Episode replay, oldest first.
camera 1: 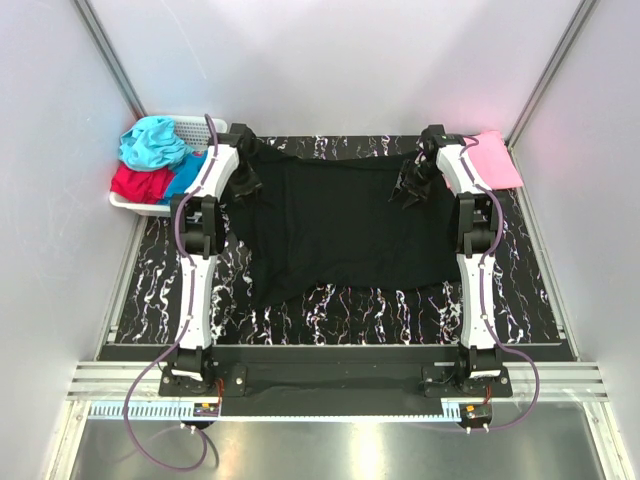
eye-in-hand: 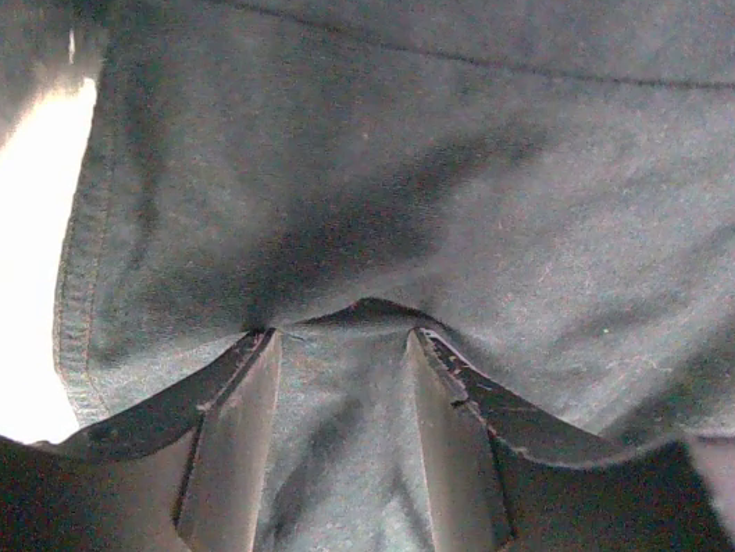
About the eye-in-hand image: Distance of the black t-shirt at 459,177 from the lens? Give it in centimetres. roughly 12.3 centimeters
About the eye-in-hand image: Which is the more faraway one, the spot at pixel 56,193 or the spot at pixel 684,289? the spot at pixel 684,289
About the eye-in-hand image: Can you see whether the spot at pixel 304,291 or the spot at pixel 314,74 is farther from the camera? the spot at pixel 304,291
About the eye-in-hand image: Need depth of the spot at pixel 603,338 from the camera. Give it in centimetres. roughly 14.9 centimeters
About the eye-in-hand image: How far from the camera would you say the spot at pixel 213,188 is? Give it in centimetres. roughly 12.3 centimeters
